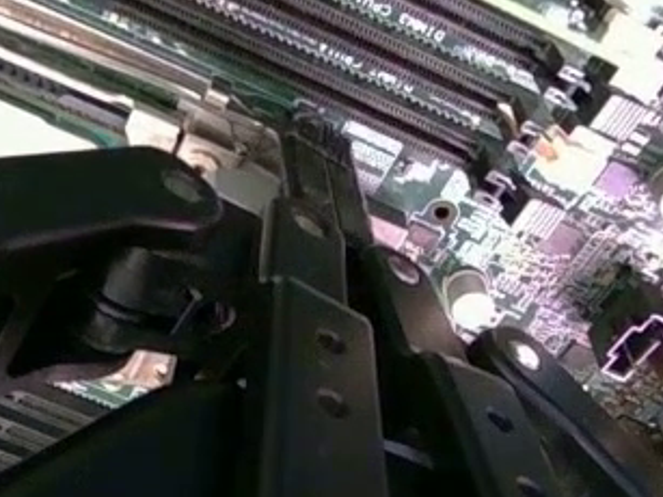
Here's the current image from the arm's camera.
The spot at (128, 355) lies at roughly 11.1 cm from the camera.
The camera's distance to the spot at (474, 403) comes out to 9.7 cm.
Out of the spot at (106, 372) and the spot at (655, 24), the one further from the camera is the spot at (655, 24).
The spot at (510, 18) appears at a camera distance of 13.9 cm.
